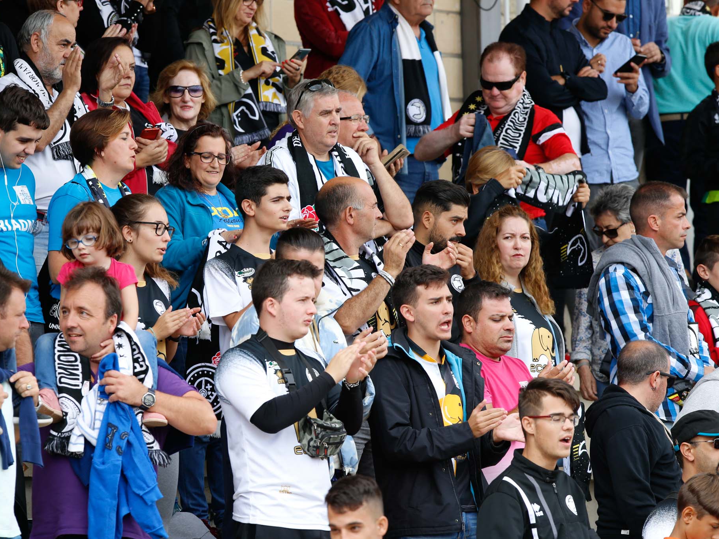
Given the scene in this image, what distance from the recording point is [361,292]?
949 cm

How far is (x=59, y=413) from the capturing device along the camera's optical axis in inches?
307

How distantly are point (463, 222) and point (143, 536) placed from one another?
4700 millimetres

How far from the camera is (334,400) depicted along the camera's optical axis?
27.6 ft

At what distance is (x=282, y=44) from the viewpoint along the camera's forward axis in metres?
15.2

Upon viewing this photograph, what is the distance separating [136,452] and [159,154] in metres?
3.50

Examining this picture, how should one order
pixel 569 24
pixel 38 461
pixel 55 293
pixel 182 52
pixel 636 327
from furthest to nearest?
pixel 569 24 > pixel 182 52 > pixel 636 327 > pixel 55 293 > pixel 38 461

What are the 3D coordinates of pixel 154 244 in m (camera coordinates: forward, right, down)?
(9.58, -0.93, -0.11)

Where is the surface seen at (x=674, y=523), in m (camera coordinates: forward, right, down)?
(8.65, 1.29, 1.04)

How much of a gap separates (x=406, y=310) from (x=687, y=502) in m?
1.58

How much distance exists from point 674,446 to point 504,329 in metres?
0.96

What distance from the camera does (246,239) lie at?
9.89m

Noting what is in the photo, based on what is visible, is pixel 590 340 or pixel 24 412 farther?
pixel 590 340

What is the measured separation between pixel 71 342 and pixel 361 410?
3.78 ft

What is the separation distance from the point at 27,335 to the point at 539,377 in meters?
2.10

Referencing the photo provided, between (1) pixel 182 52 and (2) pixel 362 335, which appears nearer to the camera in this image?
(2) pixel 362 335

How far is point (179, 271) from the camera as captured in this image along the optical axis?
10.6 meters

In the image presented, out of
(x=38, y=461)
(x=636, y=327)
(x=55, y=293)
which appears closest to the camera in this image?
(x=38, y=461)

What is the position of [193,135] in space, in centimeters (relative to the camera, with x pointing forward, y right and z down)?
(1083, -85, -69)

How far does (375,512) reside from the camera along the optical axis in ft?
23.5

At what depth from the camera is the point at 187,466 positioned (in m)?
10.1

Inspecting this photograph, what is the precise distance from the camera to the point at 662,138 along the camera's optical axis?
1718 centimetres
